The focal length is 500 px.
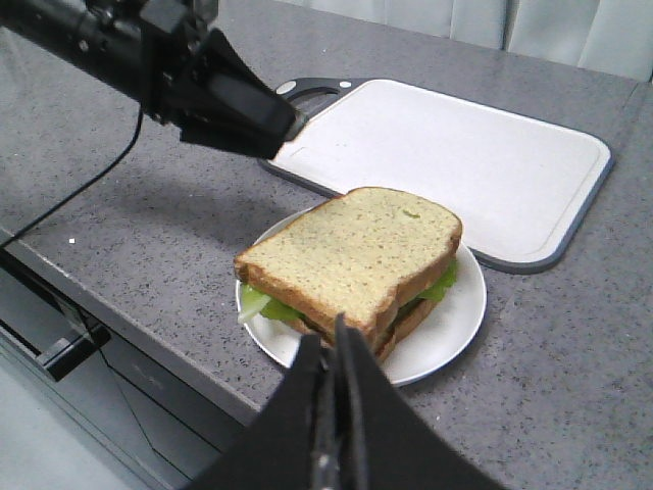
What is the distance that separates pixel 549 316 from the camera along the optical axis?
0.37 m

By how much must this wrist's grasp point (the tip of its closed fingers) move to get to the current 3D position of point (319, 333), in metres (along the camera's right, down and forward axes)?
(-0.005, 0.036, 0.223)

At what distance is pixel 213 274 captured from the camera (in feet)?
1.35

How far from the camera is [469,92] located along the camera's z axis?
25.27 inches

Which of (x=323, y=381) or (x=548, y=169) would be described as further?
(x=548, y=169)

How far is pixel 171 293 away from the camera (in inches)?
15.61

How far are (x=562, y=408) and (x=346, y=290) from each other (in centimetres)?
15.5

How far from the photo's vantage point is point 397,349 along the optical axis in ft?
1.14

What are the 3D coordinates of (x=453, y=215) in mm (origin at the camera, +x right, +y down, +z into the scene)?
(94, -12, 363)

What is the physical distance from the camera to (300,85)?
24.66 inches

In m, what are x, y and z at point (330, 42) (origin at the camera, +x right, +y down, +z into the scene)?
(0.010, -0.293, 0.776)

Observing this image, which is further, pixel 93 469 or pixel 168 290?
pixel 93 469

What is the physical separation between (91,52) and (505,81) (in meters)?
0.51

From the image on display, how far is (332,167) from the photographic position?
1.678 feet

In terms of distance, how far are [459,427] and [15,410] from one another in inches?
48.90

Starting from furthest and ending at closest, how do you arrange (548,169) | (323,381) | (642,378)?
(548,169), (642,378), (323,381)

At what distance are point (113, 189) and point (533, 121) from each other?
1.493ft

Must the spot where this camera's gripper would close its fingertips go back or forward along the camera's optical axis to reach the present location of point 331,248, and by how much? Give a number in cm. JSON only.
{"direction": "forward", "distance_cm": 22.1}

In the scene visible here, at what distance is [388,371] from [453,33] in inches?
23.76

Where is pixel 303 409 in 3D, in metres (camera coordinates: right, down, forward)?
(-0.003, 0.028, 0.081)

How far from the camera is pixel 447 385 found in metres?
0.33

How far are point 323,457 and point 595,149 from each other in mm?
538

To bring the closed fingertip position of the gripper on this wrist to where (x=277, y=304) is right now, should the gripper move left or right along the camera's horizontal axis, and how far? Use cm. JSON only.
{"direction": "left", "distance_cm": 3.4}

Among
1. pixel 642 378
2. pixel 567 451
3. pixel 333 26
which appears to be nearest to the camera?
pixel 567 451

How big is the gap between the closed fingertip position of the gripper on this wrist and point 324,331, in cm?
22.2

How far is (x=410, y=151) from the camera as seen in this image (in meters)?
0.53

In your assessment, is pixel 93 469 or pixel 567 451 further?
pixel 93 469
